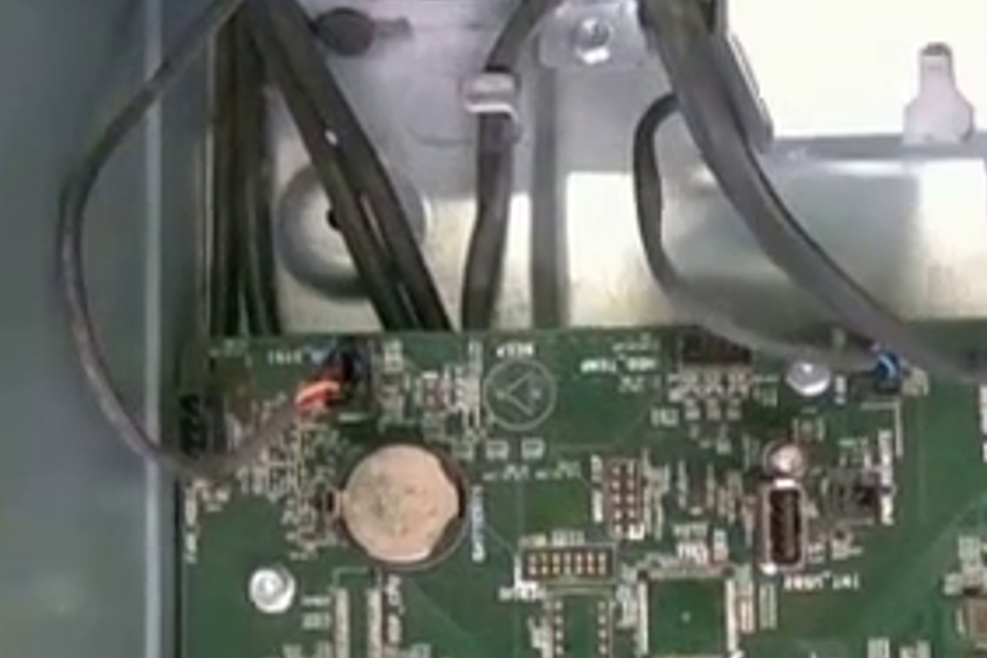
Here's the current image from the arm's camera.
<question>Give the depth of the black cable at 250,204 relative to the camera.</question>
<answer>approximately 26.0 cm</answer>
